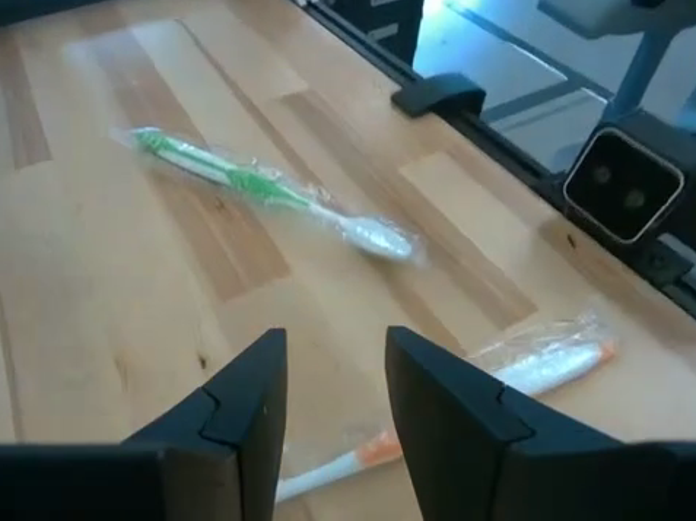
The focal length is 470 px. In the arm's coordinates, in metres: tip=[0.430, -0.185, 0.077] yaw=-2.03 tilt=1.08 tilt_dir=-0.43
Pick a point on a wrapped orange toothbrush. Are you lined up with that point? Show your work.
Wrapped orange toothbrush: at (528, 367)
Spot straight below the gripper: (339, 468)
Offset right in the picture ≈ 0.080 m
Offset up in the picture ≈ 0.039 m
Picture right, in the arm's axes = (cos(yaw), sin(yaw)) = (cos(-2.03), sin(-2.03)) = (-0.443, -0.896)
Picture up, in the arm's axes = (-sin(yaw), cos(yaw)) = (0.896, -0.443)
Move = offset right · picture right + offset up · picture up = 0.080 · (-0.443, -0.896) + 0.039 · (0.896, -0.443) = (0.000, -0.089) m
Target = tip + move = (0.430, -0.185) + (0.000, -0.089) = (0.430, -0.274) m
Distance to move = √(0.000² + (-0.089)²) = 0.089 m
Lined up (within 0.02 m)? 0.089 ≥ 0.02, so no
